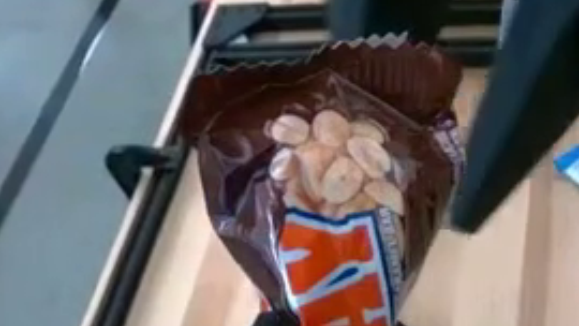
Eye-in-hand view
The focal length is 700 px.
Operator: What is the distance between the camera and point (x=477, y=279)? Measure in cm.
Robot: 52.5 cm
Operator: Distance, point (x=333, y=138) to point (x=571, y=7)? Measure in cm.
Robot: 7.9 cm
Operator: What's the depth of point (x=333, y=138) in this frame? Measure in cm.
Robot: 9.0 cm
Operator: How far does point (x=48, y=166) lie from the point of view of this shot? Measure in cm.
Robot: 197.8 cm
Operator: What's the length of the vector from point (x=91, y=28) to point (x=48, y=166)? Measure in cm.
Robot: 56.3 cm
